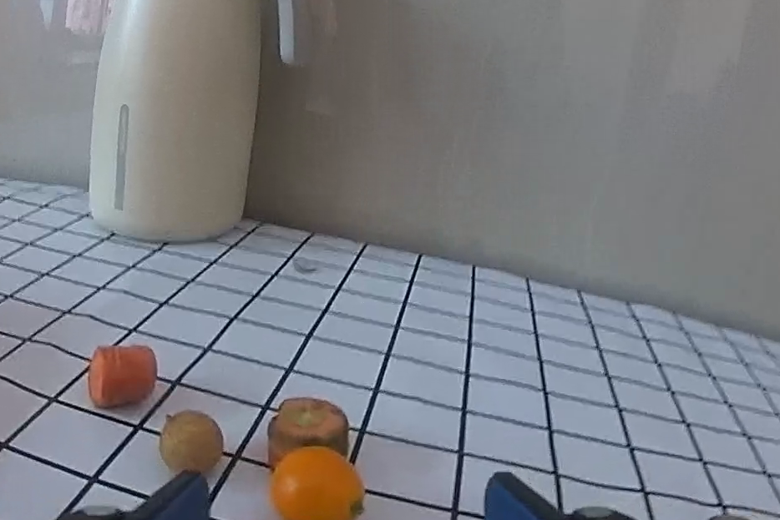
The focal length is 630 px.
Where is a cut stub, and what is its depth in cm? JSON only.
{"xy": [308, 428], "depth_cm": 24.6}
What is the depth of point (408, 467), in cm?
26.8
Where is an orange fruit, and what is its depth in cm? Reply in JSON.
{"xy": [316, 491], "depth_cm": 21.2}
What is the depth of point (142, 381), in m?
0.267
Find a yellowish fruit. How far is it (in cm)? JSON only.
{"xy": [191, 441], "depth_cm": 23.2}
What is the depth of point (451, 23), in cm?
45.9
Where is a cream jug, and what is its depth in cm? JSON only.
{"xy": [177, 103], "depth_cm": 41.3}
